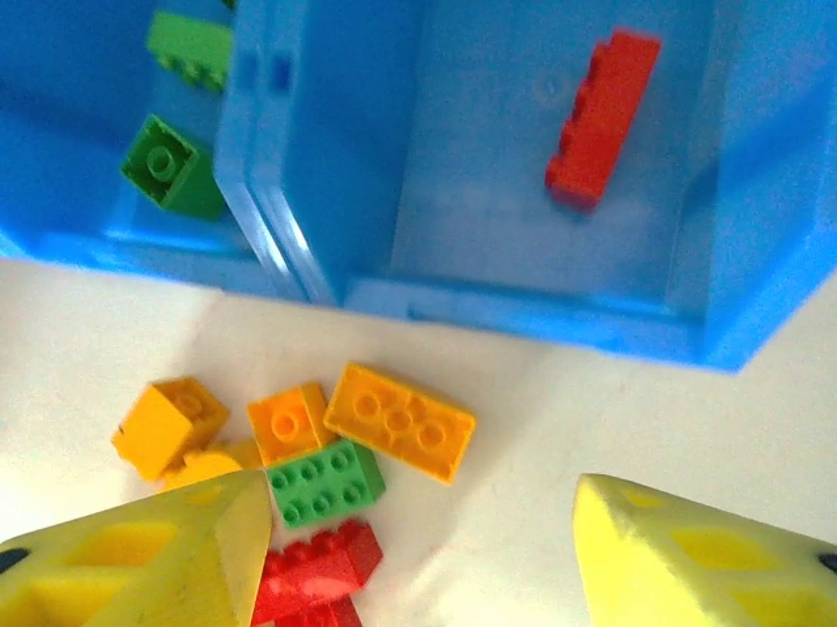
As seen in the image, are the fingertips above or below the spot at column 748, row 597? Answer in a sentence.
In the image, the fingertips are above the spot at column 748, row 597.

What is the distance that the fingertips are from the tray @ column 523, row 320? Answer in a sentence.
The tray @ column 523, row 320 sits 10.3 cm from the gripper's fingertips.

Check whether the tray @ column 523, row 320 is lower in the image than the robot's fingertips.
No.

